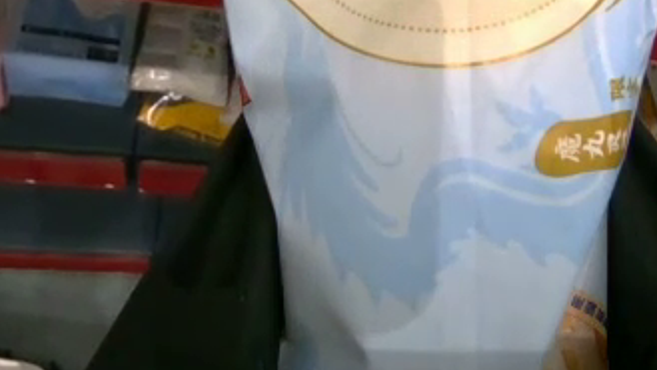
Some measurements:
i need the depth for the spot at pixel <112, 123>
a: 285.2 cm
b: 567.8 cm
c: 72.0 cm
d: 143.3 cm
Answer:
c
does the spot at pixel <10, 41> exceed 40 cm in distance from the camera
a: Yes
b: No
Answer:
a
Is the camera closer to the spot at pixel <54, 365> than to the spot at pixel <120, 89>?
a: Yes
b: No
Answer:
b
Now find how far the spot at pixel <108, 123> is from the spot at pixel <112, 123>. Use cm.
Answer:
0.4 cm
